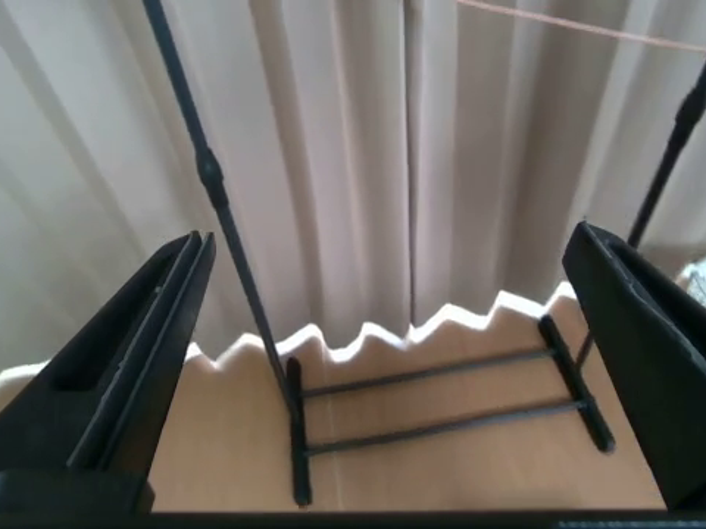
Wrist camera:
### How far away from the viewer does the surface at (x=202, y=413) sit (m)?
1.366m.

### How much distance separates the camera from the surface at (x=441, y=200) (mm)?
1123mm.

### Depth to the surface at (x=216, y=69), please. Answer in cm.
82.4cm.

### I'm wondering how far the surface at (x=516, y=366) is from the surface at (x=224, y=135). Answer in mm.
1001mm.

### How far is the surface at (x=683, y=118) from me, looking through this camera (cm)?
73.5cm.

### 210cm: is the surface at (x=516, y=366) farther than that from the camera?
No.

